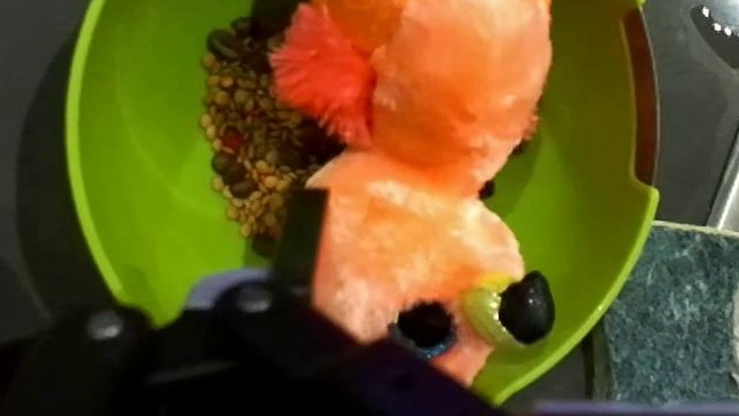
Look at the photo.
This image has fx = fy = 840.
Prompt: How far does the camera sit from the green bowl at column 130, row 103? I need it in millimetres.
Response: Around 279 millimetres.

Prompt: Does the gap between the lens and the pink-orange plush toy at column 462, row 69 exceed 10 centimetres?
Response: yes

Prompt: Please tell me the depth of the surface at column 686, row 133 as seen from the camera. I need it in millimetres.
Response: Depth: 383 millimetres.

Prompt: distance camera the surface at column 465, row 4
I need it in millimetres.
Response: Around 230 millimetres.

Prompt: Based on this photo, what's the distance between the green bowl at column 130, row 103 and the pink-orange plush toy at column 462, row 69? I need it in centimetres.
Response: ~11.4 centimetres

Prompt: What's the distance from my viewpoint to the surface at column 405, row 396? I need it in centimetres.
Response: About 9.2 centimetres from the camera.

